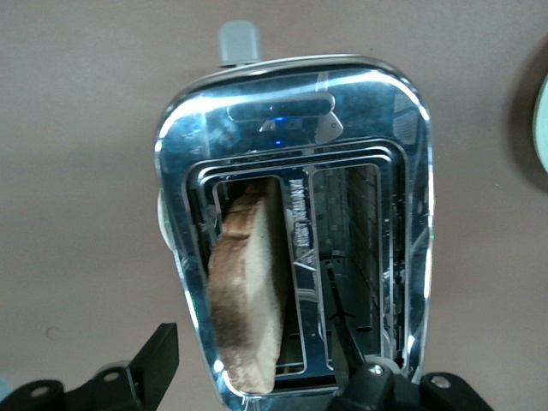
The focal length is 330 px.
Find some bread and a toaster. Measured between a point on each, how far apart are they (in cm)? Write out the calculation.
Bread: pixel (250, 269), depth ≈ 16.5 cm
Toaster: pixel (336, 126), depth ≈ 16.5 cm
Difference across the image ≈ 8.3 cm
Depth difference = 16.5 - 16.5 = 0.0 cm
Total distance = sqrt(difference across the image^2 + depth difference^2) = sqrt(8.3^2 + 0.0^2) = 8.3 cm
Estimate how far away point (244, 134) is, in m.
0.167
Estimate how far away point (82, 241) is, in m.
0.387
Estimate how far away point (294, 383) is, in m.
0.226
